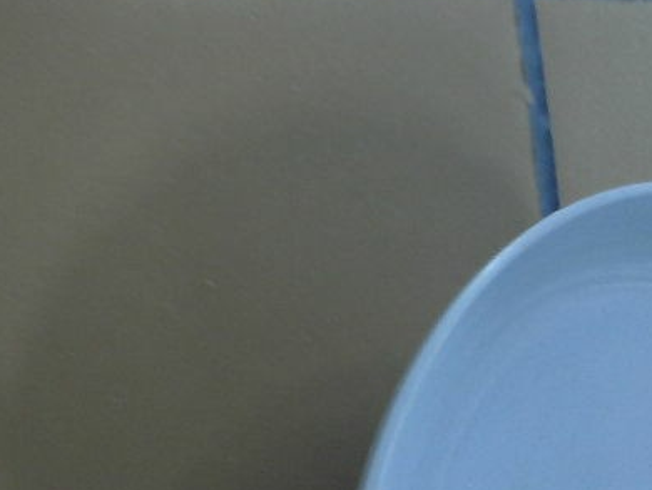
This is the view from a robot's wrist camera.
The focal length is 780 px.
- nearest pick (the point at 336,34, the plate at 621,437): The plate at 621,437
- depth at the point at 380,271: 0.273m
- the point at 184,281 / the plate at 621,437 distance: 0.132m
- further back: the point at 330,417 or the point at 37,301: The point at 330,417
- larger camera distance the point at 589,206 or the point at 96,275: The point at 96,275
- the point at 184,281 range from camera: 0.242m
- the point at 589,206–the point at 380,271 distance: 0.094m
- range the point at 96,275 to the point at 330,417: 0.090m
